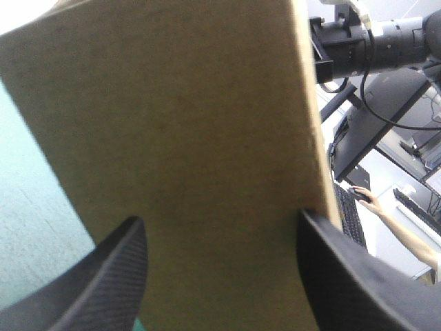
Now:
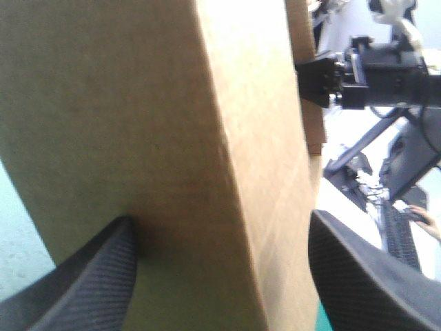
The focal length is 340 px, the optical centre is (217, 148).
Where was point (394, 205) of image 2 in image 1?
[340, 184]
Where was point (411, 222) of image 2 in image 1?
[355, 201]
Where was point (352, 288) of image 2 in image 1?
on the gripper
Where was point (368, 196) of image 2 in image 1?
hidden
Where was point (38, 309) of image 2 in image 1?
on the gripper
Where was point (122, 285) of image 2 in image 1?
on the gripper
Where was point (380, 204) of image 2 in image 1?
hidden
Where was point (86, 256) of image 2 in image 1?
on the gripper
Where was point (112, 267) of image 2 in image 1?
on the gripper
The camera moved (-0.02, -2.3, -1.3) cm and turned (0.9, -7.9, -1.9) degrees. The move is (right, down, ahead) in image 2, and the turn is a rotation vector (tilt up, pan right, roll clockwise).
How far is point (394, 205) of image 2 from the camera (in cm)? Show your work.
Same point in image 1: (340, 184)
Lens distortion: small
Without the rotation = (340, 184) rotated by (-0.9, 7.9, 1.9) degrees = (395, 197)
Parallax in y = 197 − 205 = -8 px, too small to triangulate
Depth by eye ≈ 107.4 cm
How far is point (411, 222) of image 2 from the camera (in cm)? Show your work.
Same point in image 1: (355, 201)
Lens distortion: small
Without the rotation = (355, 201) rotated by (-0.9, 7.9, 1.9) degrees = (412, 216)
Parallax in y = 216 − 222 = -6 px, too small to triangulate
Depth by eye ≈ 101.7 cm
